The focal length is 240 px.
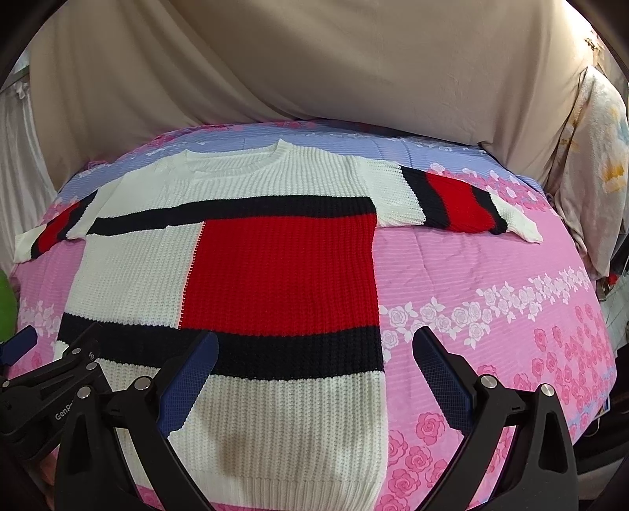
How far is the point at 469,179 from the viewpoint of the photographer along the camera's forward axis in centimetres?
42.5

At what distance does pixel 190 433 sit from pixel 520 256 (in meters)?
0.513

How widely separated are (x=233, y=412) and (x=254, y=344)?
6.8 centimetres

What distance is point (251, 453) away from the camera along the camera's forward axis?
0.486 ft

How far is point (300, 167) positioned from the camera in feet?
1.323

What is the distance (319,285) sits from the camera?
0.254 m

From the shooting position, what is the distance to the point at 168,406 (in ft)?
0.198

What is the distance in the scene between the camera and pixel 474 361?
8.14 inches

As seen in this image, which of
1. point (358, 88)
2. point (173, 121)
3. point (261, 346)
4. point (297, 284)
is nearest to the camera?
point (261, 346)

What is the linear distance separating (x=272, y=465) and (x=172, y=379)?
0.146 metres

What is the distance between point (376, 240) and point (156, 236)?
302mm

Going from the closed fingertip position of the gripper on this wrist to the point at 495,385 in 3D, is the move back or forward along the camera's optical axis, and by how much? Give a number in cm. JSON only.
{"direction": "back", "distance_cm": 6.9}

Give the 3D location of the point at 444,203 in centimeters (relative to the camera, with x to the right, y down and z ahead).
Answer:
(21.5, -9.5, 35.2)

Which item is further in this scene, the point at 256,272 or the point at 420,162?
the point at 420,162

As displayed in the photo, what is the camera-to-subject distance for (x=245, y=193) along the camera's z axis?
352 mm

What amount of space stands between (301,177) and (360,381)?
1.034ft

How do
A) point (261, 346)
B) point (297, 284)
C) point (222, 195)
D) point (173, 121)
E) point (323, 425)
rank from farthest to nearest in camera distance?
point (173, 121) > point (222, 195) > point (297, 284) > point (261, 346) > point (323, 425)

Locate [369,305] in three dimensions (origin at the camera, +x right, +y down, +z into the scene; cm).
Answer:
(5.6, 4.5, 23.9)

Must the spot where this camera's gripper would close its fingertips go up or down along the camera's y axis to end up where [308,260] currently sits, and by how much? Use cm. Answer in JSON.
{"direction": "up", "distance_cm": 3.7}

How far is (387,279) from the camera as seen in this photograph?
27.1 centimetres

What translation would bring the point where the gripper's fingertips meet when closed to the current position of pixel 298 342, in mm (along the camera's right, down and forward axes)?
(-15, 38, 87)

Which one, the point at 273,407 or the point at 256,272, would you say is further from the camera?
the point at 256,272

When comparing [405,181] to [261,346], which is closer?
[261,346]

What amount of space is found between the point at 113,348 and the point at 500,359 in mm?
443

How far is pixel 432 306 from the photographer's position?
0.249 m

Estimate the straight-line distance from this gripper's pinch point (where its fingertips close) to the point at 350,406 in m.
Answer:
0.103

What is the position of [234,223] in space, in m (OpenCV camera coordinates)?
(-0.105, -0.050, 0.310)
